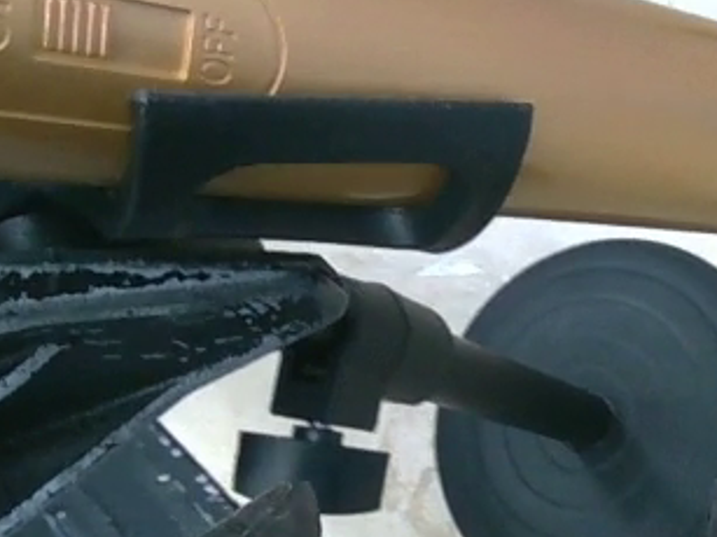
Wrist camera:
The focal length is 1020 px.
From the camera's viewpoint, the closer of the spot at pixel (155, 253) and the spot at pixel (433, 346) is the spot at pixel (155, 253).
The distance from the camera to the spot at pixel (582, 173) comes out to 0.125 metres.
The real-world distance between the spot at pixel (433, 346) and the spot at pixel (155, 253) is approximately 0.086 metres.
The camera sees the spot at pixel (575, 199) at a depth of 0.128 metres.
